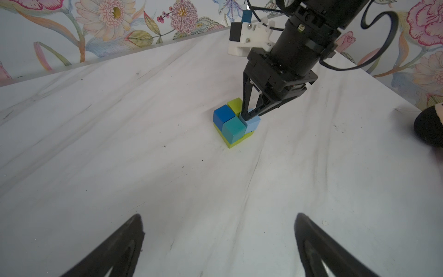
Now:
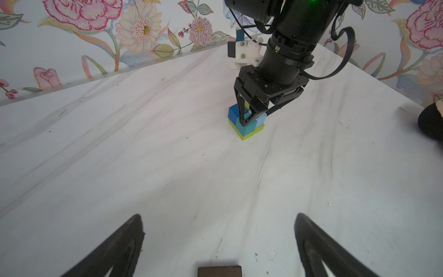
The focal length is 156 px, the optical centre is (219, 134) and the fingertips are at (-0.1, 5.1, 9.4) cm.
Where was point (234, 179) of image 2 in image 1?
[219, 196]
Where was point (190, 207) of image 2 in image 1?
[168, 230]
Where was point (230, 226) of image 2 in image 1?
[213, 254]
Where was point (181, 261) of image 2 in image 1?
out of view
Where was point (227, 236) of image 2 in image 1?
[210, 265]
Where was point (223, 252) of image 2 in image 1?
out of view
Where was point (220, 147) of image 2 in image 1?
[203, 157]
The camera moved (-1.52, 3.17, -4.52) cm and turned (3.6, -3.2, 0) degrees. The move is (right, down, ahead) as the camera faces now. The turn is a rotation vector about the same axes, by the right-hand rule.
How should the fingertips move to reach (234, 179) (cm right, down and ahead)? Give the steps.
Same point in image 1: (219, 196)
Lens distortion: small
With the camera's turn undone = (219, 196) rotated by (-3.6, 3.2, 0) degrees = (228, 208)
Shift in y = 208 - 179 = 29 px
Pixels from centre = 208 - 134 = 74 px
Depth = (focal length * move down - pixels from centre * move ahead) / shift = (156 * 3.17 - 74 * (-4.52)) / 29 = (494.52 - (-334.48)) / 29 = 829 / 29 = 28.6 cm
Right of the camera ~ 2.8 cm
Down from the camera ~ 7.7 cm
Offset = (right, down, depth) - fingertips = (2.8, 7.7, 28.6) - (-0.1, 5.1, 9.4) = (2.9, 2.6, 19.2) cm
Between the fingers? no
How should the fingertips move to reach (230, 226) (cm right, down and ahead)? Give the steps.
Same point in image 1: (213, 254)
Lens distortion: small
With the camera's turn undone = (213, 254) rotated by (-3.6, 3.2, 0) degrees = (222, 270)
Shift in y = 270 - 226 = 44 px
Pixels from centre = 270 - 134 = 136 px
Depth = (focal length * move down - pixels from centre * move ahead) / shift = (156 * 3.17 - 136 * (-4.52)) / 44 = (494.52 - (-614.72)) / 44 = 1109.24 / 44 = 25.2 cm
Right of the camera ~ 1.8 cm
Down from the camera ~ 14.0 cm
Offset = (right, down, depth) - fingertips = (1.8, 14.0, 25.2) - (-0.1, 5.1, 9.4) = (1.9, 8.9, 15.8) cm
Between the fingers? no
